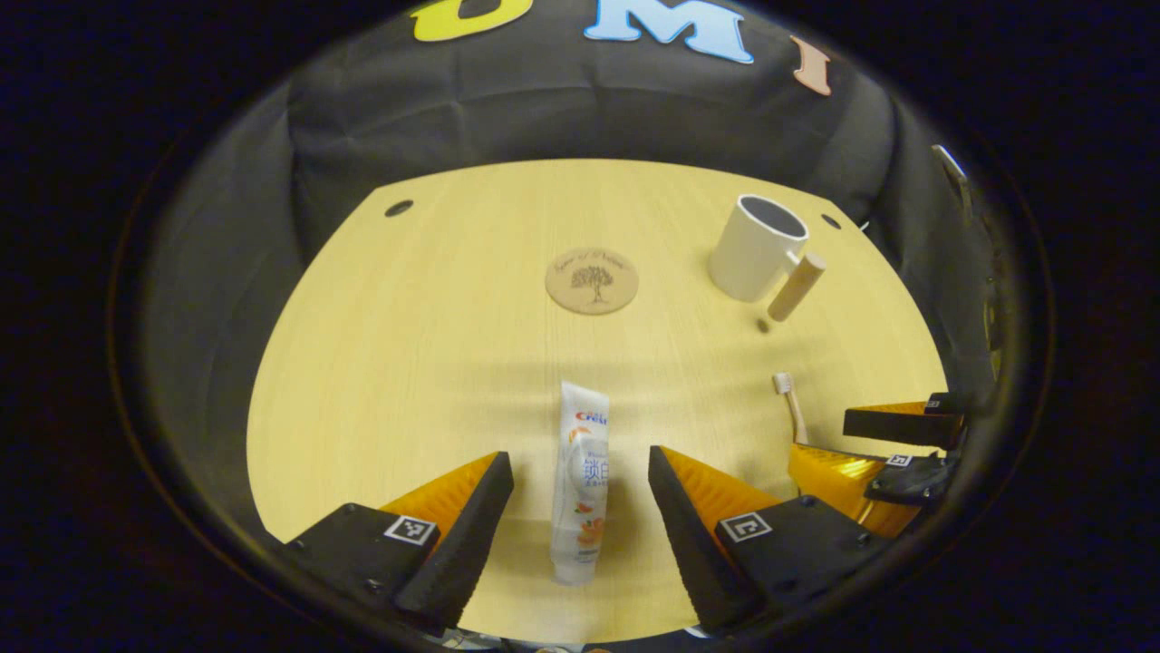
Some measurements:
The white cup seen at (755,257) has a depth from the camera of 23.0 cm.
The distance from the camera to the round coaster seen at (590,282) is 28.0 cm.
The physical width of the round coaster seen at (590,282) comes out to 9.2 cm.
